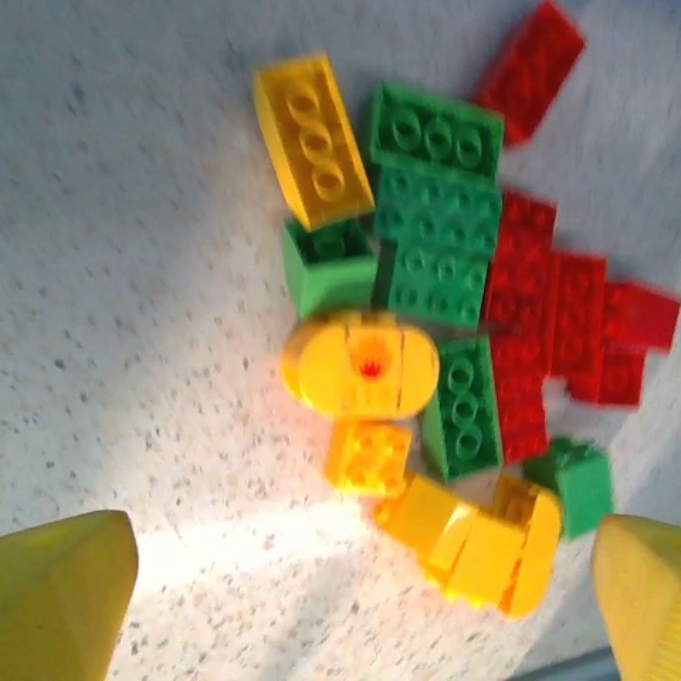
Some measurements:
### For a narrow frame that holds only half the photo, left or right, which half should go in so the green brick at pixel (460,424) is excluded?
left

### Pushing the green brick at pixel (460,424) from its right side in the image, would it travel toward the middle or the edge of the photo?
the middle

